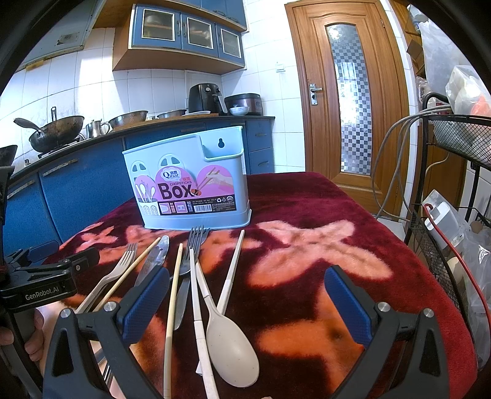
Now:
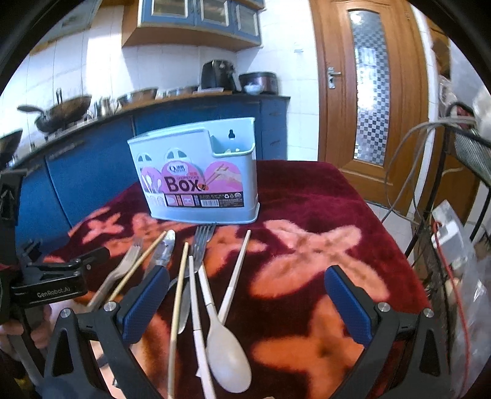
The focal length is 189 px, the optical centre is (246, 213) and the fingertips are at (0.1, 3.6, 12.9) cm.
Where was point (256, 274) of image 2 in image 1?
[253, 267]
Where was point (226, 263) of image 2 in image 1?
[222, 260]
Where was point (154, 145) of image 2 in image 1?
[148, 153]
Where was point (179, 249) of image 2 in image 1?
[173, 251]
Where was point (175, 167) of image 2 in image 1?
[169, 172]
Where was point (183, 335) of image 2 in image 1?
[180, 330]
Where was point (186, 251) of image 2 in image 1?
[181, 253]
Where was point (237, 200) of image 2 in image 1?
[229, 203]
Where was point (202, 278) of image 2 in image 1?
[198, 274]
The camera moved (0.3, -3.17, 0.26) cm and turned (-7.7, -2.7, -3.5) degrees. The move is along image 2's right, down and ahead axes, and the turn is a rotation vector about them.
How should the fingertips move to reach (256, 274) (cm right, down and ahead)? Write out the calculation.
In image 1: (253, 267)
Lens distortion: small
Corrected for the turn = (253, 267) rotated by (7.7, 2.7, 3.5) degrees = (259, 241)
Parallax in y = 241 − 274 = -33 px
Pixels from centre = 241 − 213 = 28 px
Depth = (focal length × move down − pixels from centre × move ahead) ÷ parallax = (189 × (-3.17) − 28 × 0.26) ÷ (-33) = (-599.13 − 7.28) ÷ (-33) = -606.41 ÷ (-33) = 18.4 cm
Right of the camera ≈ 1.1 cm
Down from the camera ≈ 6.2 cm
Offset = (right, down, depth) − fingertips = (1.1, 6.2, 18.4) − (0.1, 3.6, 12.9) = (1.0, 2.6, 5.5) cm
Between the fingers? no
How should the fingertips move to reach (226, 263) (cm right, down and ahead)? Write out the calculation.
In image 1: (222, 260)
Lens distortion: small
Corrected for the turn = (222, 260) rotated by (7.7, 2.7, 3.5) degrees = (229, 232)
Parallax in y = 232 − 263 = -31 px
Pixels from centre = 232 − 213 = 19 px
Depth = (focal length × move down − pixels from centre × move ahead) ÷ parallax = (189 × (-3.17) − 19 × 0.26) ÷ (-31) = (-599.13 − 4.94) ÷ (-31) = -604.07 ÷ (-31) = 19.5 cm
Right of the camera = (x − centre x) × depth ÷ focal length = (226 − 246) × 19.5 ÷ 189 = -2.1 cm
Down from the camera = (y − centre y) × depth ÷ focal length = (263 − 213) × 19.5 ÷ 189 = 5.2 cm
Offset = (right, down, depth) − fingertips = (-2.1, 5.2, 19.5) − (0.1, 3.6, 12.9) = (-2.2, 1.6, 6.6) cm
Between the fingers? no
